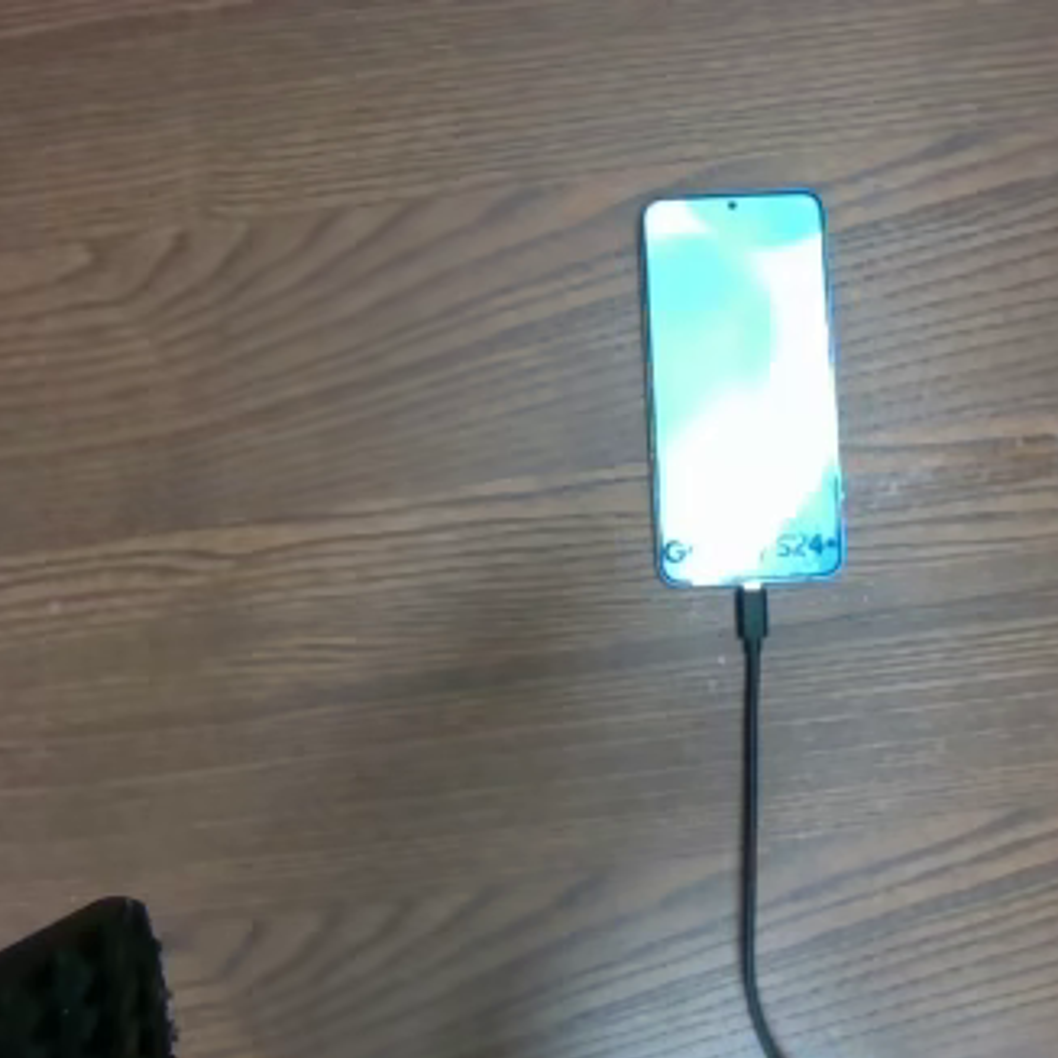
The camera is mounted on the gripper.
**how big is the smartphone at column 742, row 370 lengthwise**
Looks like 0.156 meters.

**How wide should I open the fingers to get around the smartphone at column 742, row 370?**
Probably around 0.073 meters.

**From where this photo was taken, how far away is the smartphone at column 742, row 370?**
Roughly 0.425 meters from the viewpoint.

